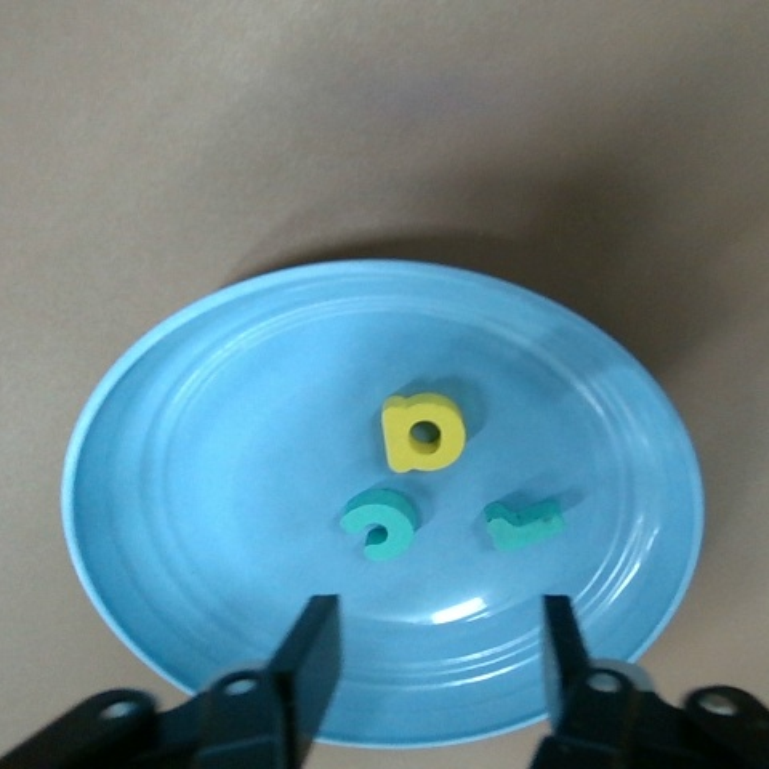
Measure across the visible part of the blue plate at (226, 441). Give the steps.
True size ≈ 19.0 cm
Edge pixels: (93, 393), (675, 607)
Size in pixels = √((675 − 93)² + (607 − 393)²) = 620 px
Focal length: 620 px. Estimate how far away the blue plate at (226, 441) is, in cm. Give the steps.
Depth = focal length × true size / size in pixels = 620 × 19.0 / 620 = 19.0 cm
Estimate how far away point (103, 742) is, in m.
0.097
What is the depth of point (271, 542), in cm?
21.3
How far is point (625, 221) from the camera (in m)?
0.175
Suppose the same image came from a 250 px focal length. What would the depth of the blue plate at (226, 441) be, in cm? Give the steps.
Depth = focal length × true size / size in pixels = 250 × 19.0 / 620 = 7.7 cm
